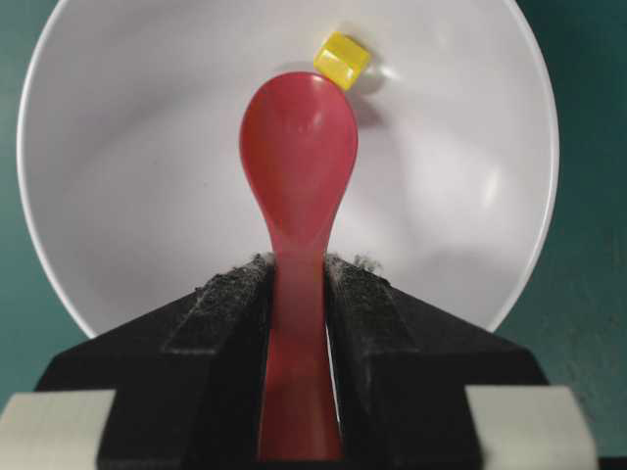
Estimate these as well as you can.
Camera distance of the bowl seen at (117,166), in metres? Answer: approx. 0.221 m
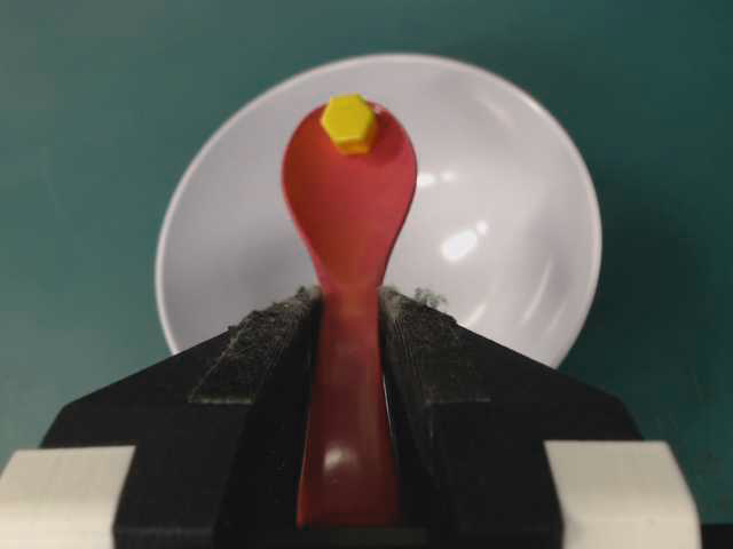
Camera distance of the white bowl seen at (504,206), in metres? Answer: approx. 0.294 m
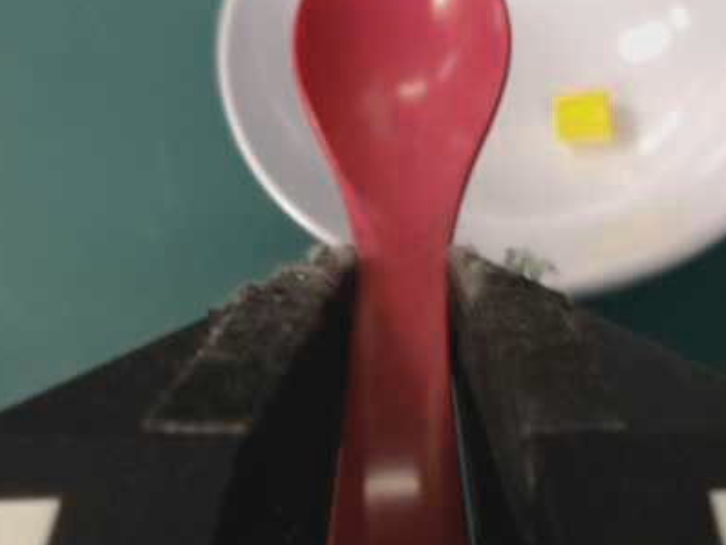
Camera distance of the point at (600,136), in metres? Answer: approx. 0.332 m
